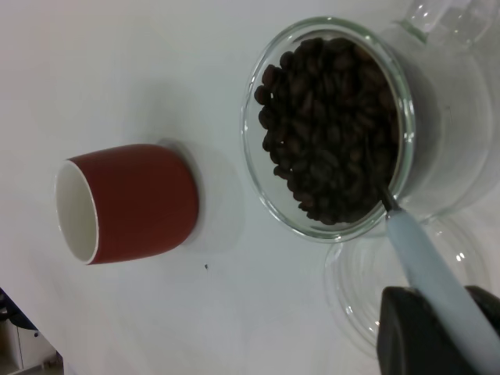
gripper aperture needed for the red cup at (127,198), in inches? 4.4 in
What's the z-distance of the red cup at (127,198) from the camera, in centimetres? 34.5 cm
